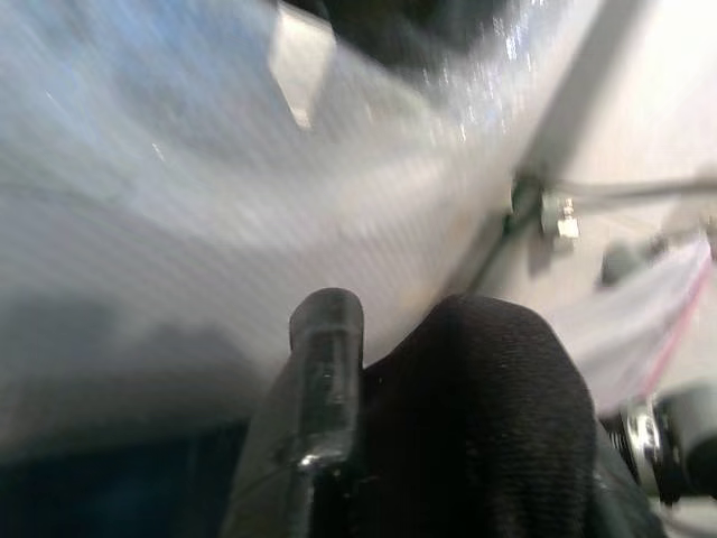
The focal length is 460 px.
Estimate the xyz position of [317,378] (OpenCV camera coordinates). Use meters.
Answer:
(-0.007, 0.016, 0.067)

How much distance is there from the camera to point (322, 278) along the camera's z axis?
322 millimetres

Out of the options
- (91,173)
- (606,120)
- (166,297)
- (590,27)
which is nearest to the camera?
(91,173)

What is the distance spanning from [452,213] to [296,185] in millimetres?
184

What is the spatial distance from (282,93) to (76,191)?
0.106 meters

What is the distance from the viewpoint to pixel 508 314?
7.4 cm

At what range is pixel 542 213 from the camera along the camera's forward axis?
21.05 inches

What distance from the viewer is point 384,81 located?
28.1 cm

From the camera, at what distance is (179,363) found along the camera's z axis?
0.930 feet

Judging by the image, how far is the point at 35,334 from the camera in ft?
0.712

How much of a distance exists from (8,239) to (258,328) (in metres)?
0.153

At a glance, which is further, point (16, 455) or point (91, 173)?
point (16, 455)

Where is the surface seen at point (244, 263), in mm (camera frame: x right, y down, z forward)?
(-71, -3, 271)

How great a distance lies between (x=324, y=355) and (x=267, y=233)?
0.207m

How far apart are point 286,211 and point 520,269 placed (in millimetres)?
401

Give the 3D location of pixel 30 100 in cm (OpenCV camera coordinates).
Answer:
(-12.3, -6.2, 16.7)

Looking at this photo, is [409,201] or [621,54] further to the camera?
[621,54]

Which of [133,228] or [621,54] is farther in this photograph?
[621,54]

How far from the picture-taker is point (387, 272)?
378mm

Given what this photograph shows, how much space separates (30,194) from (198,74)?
8.6 cm

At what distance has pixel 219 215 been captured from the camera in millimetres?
244

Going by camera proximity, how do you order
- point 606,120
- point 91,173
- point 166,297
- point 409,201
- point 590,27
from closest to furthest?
1. point 91,173
2. point 166,297
3. point 409,201
4. point 590,27
5. point 606,120

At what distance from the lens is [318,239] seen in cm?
30.1
